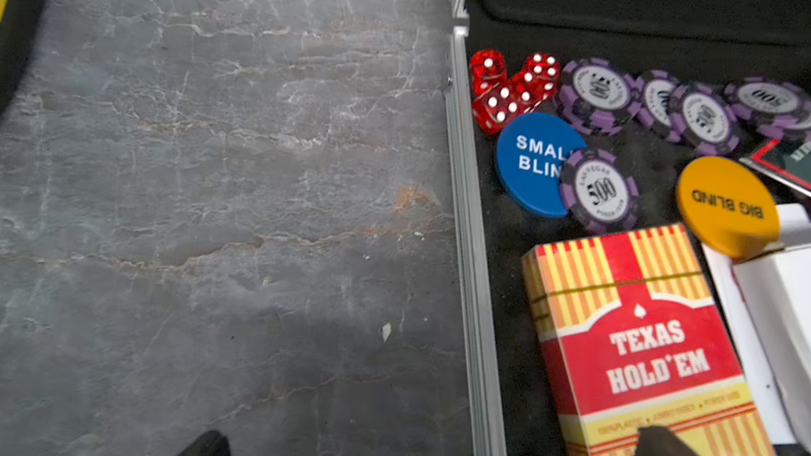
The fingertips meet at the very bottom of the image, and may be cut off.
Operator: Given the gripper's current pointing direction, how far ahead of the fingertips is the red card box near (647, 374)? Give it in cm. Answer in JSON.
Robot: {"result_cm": 4.3}
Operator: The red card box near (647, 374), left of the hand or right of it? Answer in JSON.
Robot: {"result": "right"}
